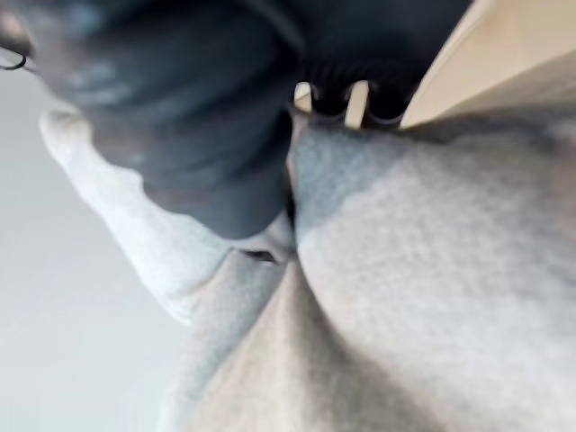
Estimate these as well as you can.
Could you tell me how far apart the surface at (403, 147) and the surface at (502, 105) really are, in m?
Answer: 0.033m.
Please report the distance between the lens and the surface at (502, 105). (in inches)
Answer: 3.4in.
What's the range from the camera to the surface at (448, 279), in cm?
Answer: 7.2cm.
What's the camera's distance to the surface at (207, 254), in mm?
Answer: 119mm.
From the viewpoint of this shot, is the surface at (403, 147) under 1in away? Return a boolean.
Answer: False
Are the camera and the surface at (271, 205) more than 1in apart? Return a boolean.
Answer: True
